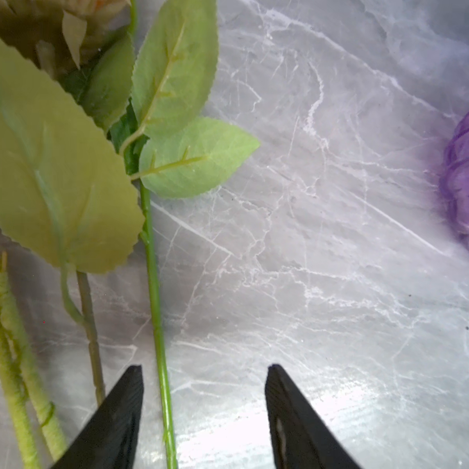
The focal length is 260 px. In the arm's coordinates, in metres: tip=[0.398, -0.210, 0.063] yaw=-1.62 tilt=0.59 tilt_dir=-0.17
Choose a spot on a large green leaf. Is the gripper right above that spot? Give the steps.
Large green leaf: at (59, 192)
Going straight down, the gripper lands at: (200, 340)
Offset right in the image ≈ -0.057 m
Offset up in the image ≈ 0.065 m
Image right, in the arm's axes = (cos(yaw), sin(yaw)) = (cos(-1.62), sin(-1.62)) = (-0.049, -0.999)
Image up, in the arm's axes = (-sin(yaw), cos(yaw)) = (0.999, -0.049)
Move = offset right × image right + offset up × image up = -0.057 × (-0.049, -0.999) + 0.065 × (0.999, -0.049) = (0.068, 0.054) m
Goal = tip + move = (0.398, -0.210) + (0.068, 0.054) = (0.466, -0.156) m
Distance to move = √(0.068² + 0.054²) = 0.087 m
Lined up (within 0.02 m)? 0.087 ≥ 0.02, so no
